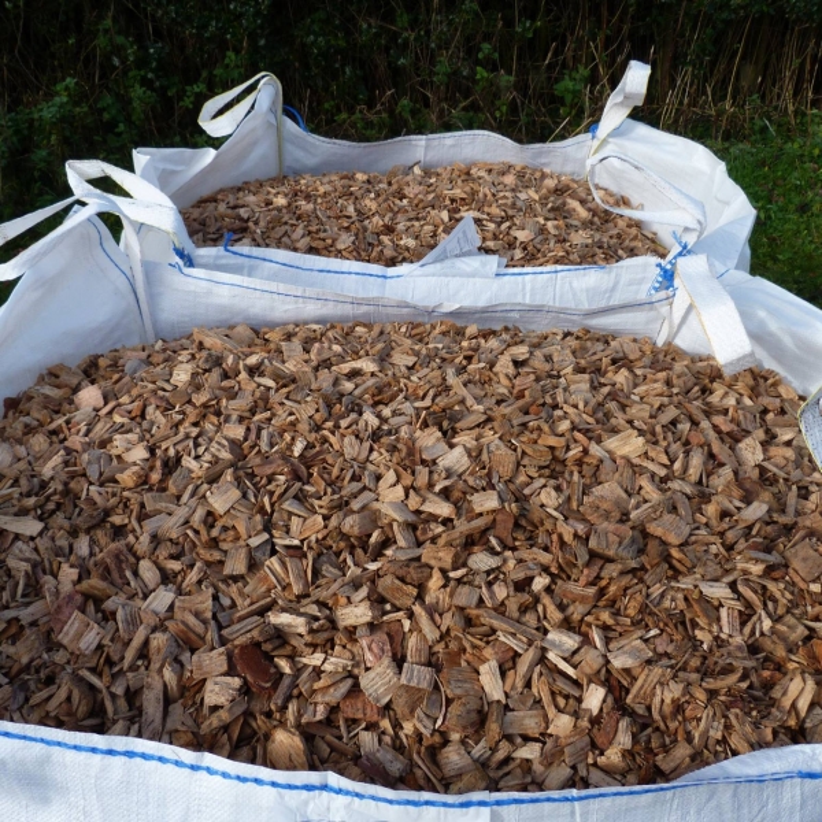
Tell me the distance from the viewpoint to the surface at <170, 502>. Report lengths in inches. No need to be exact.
The camera is 59 inches from the surface at <170, 502>.
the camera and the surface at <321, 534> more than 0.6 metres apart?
yes
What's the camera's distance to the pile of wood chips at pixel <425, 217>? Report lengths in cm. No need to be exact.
221 centimetres.
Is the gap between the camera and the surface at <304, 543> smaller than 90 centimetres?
no
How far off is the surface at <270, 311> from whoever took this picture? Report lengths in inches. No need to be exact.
Somewhere near 72 inches.
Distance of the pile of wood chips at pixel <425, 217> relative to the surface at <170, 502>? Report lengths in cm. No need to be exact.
Close to 90 centimetres.
